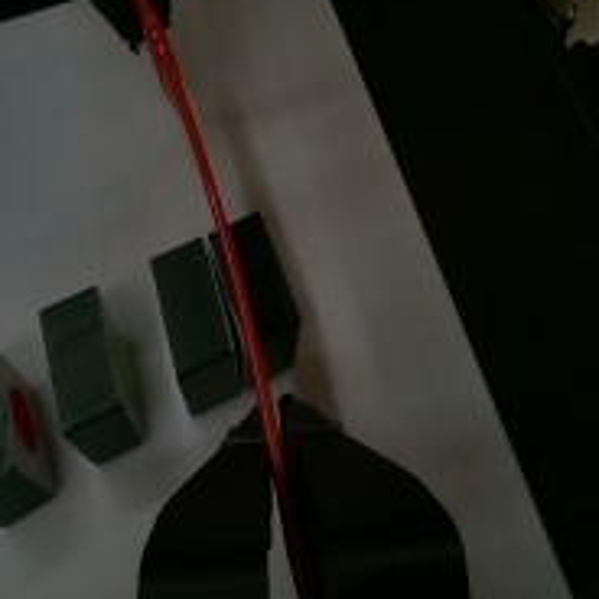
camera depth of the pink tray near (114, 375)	Not found.
distance from camera to the spot at (529, 131)	22cm.
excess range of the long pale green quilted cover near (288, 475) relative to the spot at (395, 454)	Not in frame.
